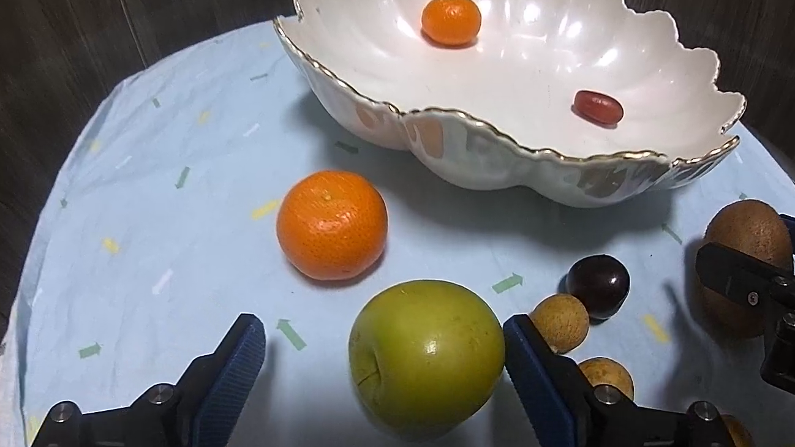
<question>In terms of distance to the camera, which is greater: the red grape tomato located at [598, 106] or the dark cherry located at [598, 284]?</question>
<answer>the red grape tomato</answer>
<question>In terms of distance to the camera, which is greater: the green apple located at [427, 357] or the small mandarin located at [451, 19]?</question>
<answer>the small mandarin</answer>
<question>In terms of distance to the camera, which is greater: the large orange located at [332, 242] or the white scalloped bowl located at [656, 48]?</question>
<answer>the white scalloped bowl</answer>
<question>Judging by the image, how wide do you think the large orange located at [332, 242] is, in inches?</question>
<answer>1.7in</answer>
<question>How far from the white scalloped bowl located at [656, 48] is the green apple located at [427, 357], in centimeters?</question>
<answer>28.0cm</answer>
